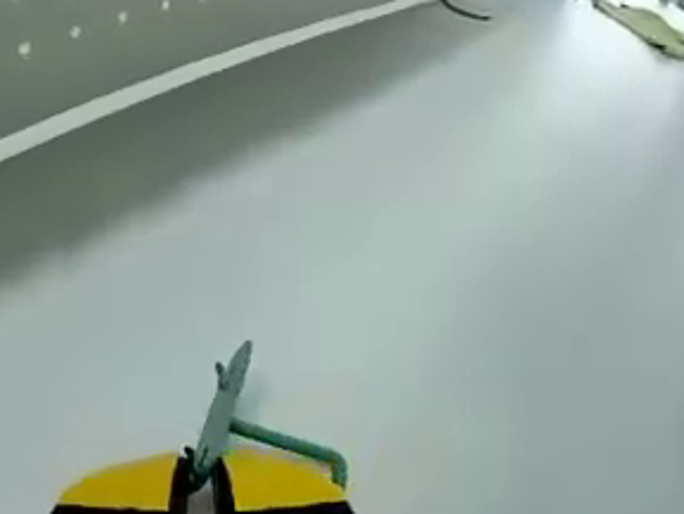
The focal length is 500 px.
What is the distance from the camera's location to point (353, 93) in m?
0.283

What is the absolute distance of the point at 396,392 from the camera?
15.7 centimetres

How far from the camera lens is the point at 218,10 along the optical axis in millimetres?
245

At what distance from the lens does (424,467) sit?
5.57 inches

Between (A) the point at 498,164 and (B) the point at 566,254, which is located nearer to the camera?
(B) the point at 566,254

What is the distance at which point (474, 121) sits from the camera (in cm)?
29.1

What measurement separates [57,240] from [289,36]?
22.7 centimetres

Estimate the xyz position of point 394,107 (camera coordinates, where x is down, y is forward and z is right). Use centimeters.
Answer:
(-8.4, 28.1, 3.3)

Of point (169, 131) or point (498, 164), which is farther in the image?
point (498, 164)

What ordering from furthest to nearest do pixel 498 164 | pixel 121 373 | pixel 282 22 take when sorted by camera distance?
1. pixel 282 22
2. pixel 498 164
3. pixel 121 373

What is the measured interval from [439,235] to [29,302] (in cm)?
16.3

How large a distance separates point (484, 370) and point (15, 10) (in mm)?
225

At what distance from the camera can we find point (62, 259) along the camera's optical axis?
159 millimetres

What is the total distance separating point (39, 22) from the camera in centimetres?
16.2

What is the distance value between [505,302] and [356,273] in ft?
0.207

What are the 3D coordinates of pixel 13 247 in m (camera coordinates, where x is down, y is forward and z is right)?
(-0.002, 0.155, -0.120)

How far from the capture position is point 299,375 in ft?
0.502

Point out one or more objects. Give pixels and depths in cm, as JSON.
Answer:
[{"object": "green hook assembly", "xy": [228, 425], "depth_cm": 12.6}, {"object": "white table", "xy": [536, 283], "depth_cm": 20.7}]
